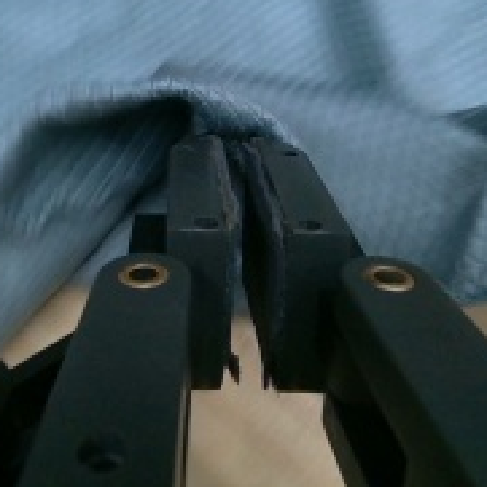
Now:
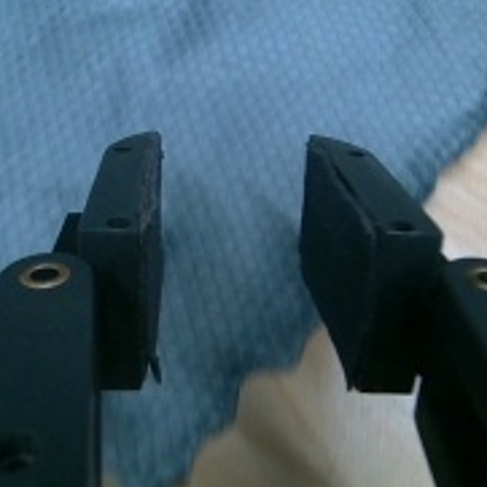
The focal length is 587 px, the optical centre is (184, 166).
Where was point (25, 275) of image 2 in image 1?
on the gripper
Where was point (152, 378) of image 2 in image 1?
on the gripper
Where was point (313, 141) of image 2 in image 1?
on the gripper
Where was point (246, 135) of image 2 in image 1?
out of view
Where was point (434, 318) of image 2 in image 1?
on the gripper
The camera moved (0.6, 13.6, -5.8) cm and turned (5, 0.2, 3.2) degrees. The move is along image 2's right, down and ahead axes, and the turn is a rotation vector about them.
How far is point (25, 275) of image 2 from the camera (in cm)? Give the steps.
Match in image 1: it moves with the camera, so can't triangulate
Depth by eye ~ 6.7 cm
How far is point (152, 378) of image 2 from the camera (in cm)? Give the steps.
Match in image 1: it moves with the camera, so can't triangulate
Depth by eye ~ 9.9 cm
